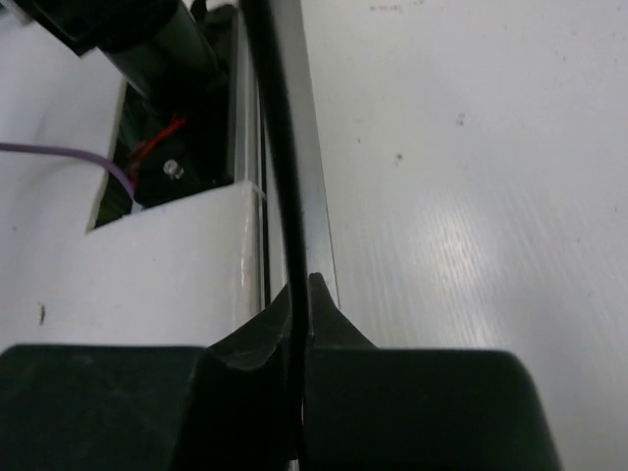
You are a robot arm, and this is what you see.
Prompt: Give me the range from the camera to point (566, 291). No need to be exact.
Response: 158 mm

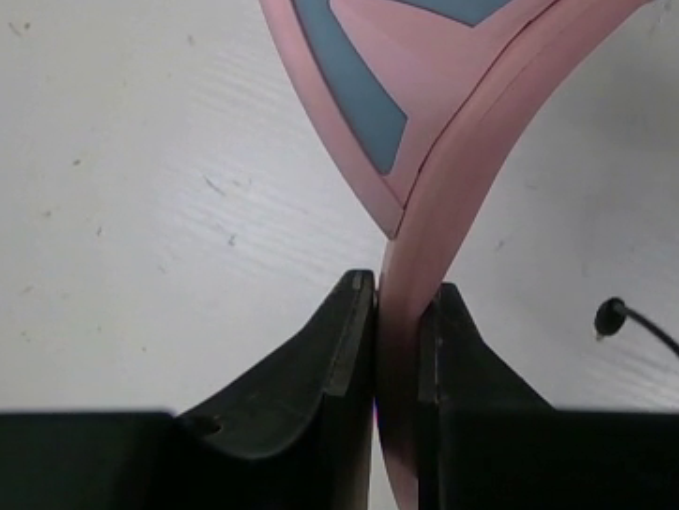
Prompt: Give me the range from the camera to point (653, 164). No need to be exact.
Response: 255 mm

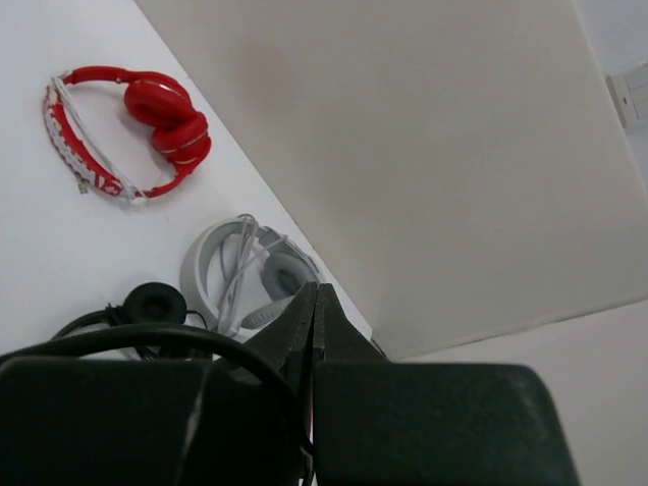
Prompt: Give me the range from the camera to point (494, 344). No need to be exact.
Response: 774 mm

